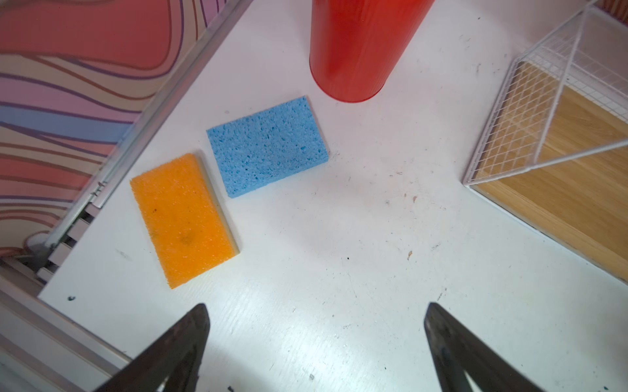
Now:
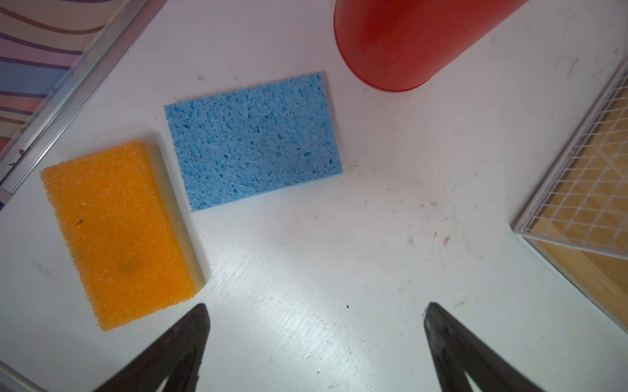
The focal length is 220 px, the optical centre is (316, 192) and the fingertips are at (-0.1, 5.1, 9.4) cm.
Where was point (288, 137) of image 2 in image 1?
[289, 139]
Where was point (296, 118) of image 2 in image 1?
[292, 126]
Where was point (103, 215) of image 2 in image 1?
[169, 204]
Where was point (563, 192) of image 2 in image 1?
[488, 149]
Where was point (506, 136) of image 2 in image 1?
[441, 119]
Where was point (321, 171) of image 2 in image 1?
[313, 157]
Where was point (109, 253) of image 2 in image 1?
[174, 230]
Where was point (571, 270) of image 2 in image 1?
[512, 206]
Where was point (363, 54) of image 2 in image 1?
[331, 81]
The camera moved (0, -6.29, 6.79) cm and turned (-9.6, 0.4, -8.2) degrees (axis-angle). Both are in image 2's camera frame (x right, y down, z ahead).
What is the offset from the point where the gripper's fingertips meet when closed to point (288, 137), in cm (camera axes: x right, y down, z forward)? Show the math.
Same point in image 1: (289, 139)
Lens distortion: small
Without the rotation = (289, 139) rotated by (9.6, -0.4, 8.2) degrees = (297, 94)
Disparity in y = 94 − 137 = -43 px
Pixels from centre = 94 − 192 = -98 px
Depth = (focal length × move down − pixels from centre × move ahead) / disparity = (220 × (-6.29) − (-98) × 6.79) / (-43) = (-1383.8 − (-665.42)) / (-43) = -718.38 / (-43) = 16.7 cm
Right of the camera ≈ -2.0 cm
Down from the camera ≈ -3.9 cm
From the fingertips = (right, down, depth) − fingertips = (-2.0, -3.9, 16.7) − (-0.1, 5.1, 9.4) = (-1.9, -9.0, 7.3) cm
Is that point where the fingertips would close? no
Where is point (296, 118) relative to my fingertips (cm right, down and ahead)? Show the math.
Same point in image 1: (292, 126)
Lens distortion: small
Without the rotation = (292, 126) rotated by (9.6, -0.4, 8.2) degrees = (302, 80)
Disparity in y = 80 − 118 = -38 px
Pixels from centre = 80 − 192 = -112 px
Depth = (focal length × move down − pixels from centre × move ahead) / disparity = (220 × (-6.29) − (-112) × 6.79) / (-38) = (-1383.8 − (-760.48)) / (-38) = -623.32 / (-38) = 16.4 cm
Right of the camera ≈ -1.5 cm
Down from the camera ≈ -5.2 cm
From the fingertips = (right, down, depth) − fingertips = (-1.5, -5.2, 16.4) − (-0.1, 5.1, 9.4) = (-1.4, -10.3, 7.0) cm
Is that point where the fingertips would close? no
